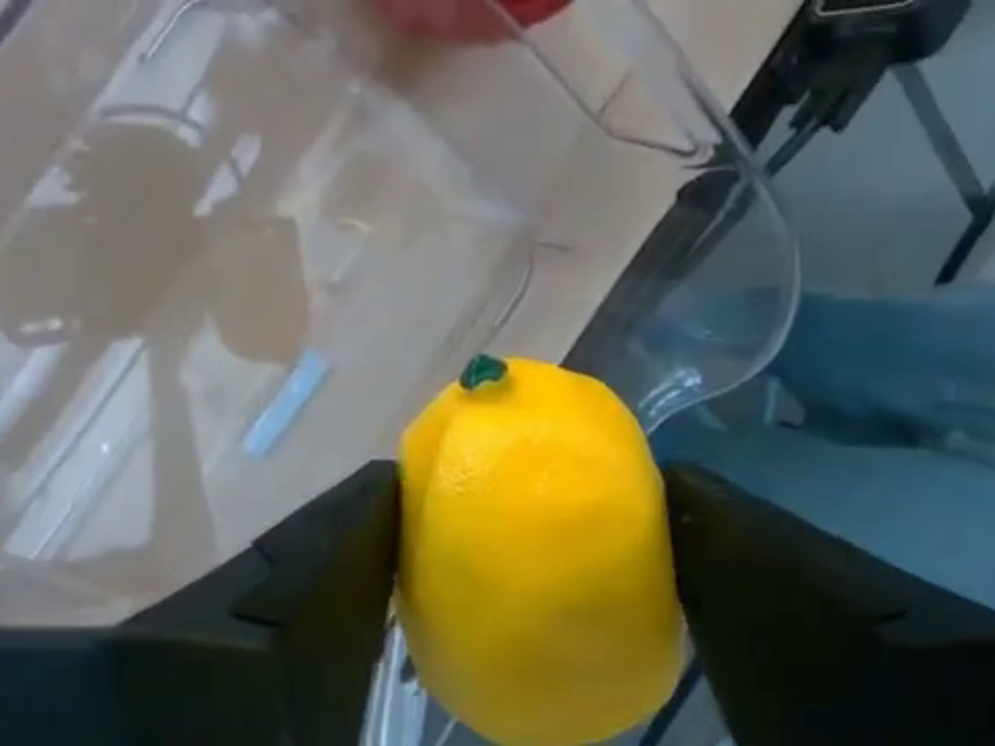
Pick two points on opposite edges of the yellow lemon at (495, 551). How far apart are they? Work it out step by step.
Real size ≈ 3.8 cm
Opposite edges: (399, 551), (672, 551)
Size in pixels = 672 - 399 = 273 px
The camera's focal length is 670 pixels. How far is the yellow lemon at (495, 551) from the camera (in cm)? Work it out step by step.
Distance from the camera = focal length · real size / size in pixels = 670 · 3.8 / 273 = 9.3 cm
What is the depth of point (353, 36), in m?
0.215
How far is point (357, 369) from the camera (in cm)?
24.7
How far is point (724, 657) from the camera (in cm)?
8.5
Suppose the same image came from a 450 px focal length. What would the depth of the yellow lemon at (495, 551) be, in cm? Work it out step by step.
Distance from the camera = focal length · real size / size in pixels = 450 · 3.8 / 273 = 6.3 cm
